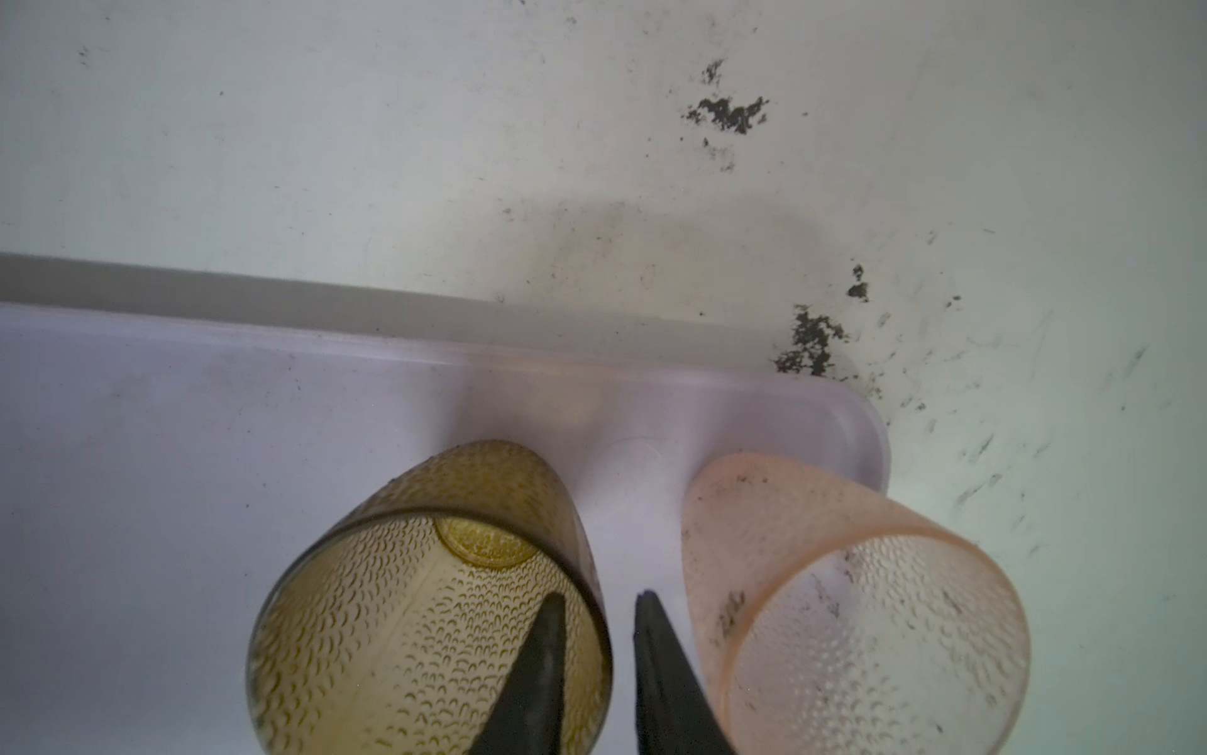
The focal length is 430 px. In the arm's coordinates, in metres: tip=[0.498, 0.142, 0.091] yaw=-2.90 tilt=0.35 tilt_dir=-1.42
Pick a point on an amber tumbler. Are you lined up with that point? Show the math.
Amber tumbler: at (396, 620)
Where the gripper would land: (596, 613)
Offset right in the picture ~ -0.058 m
Offset up in the picture ~ -0.023 m
Picture right, in the arm's axes = (cos(yaw), sin(yaw)) = (cos(-2.90), sin(-2.90)) = (-0.971, -0.239)
Picture up, in the arm's axes = (-sin(yaw), cos(yaw)) = (0.239, -0.971)
Move = offset right * picture right + offset up * picture up = -0.058 * (-0.971, -0.239) + (-0.023) * (0.239, -0.971) = (0.051, 0.036) m
Goal = tip + move = (0.498, 0.142) + (0.051, 0.036) = (0.549, 0.178) m
Distance to move = sqrt(0.051**2 + 0.036**2) = 0.062 m
Lined up (within 0.02 m)? 0.062 >= 0.02, so no
